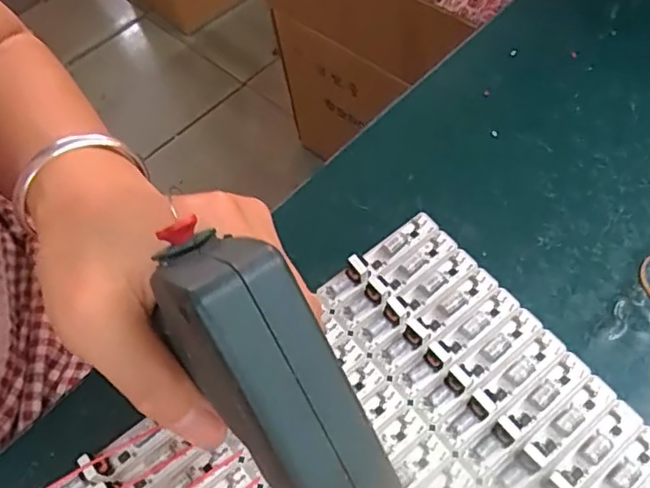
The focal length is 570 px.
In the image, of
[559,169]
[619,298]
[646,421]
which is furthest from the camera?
[559,169]

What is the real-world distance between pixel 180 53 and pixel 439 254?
138.8cm

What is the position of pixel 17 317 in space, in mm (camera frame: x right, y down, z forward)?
(-197, 47, 384)

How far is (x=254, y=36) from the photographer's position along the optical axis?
1.48 metres

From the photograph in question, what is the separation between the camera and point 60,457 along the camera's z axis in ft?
0.90

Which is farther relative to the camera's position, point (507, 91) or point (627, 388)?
point (507, 91)

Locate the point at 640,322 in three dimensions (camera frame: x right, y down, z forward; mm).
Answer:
(155, 39, 272)

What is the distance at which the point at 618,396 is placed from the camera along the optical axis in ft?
0.84

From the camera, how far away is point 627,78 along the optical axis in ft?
1.16

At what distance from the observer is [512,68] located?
14.32 inches

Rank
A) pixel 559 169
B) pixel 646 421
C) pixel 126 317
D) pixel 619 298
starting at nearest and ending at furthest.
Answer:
pixel 126 317, pixel 646 421, pixel 619 298, pixel 559 169

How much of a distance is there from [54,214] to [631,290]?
0.27 m

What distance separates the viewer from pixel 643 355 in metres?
0.26

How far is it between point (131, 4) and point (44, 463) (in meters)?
1.57

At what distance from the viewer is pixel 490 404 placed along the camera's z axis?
0.25m

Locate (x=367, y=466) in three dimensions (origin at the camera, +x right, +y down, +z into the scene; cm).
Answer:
(1.1, 5.9, 15.1)

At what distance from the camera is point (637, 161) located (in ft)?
1.04

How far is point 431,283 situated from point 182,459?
14.3 centimetres

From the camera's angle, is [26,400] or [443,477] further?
[26,400]

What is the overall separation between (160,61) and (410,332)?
1.50 meters

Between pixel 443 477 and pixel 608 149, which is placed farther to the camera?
pixel 608 149

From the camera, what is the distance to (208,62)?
4.775ft
